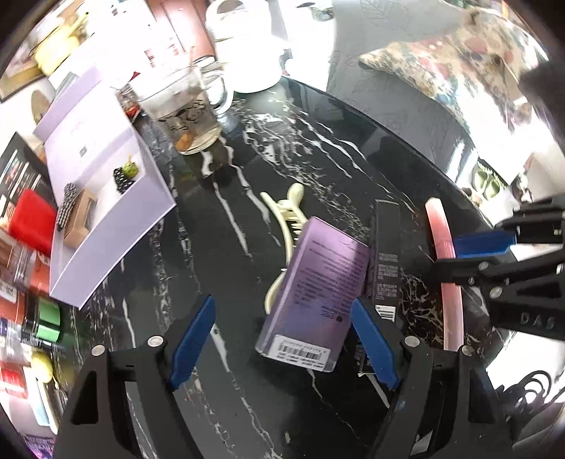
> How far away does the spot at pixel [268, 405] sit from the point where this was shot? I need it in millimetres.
122mm.
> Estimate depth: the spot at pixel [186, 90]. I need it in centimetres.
18.4cm.
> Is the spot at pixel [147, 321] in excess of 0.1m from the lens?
Yes.
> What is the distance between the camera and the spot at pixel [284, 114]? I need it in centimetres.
26.7cm.
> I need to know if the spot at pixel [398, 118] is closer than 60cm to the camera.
Yes.
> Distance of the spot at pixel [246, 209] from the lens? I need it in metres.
0.202m.
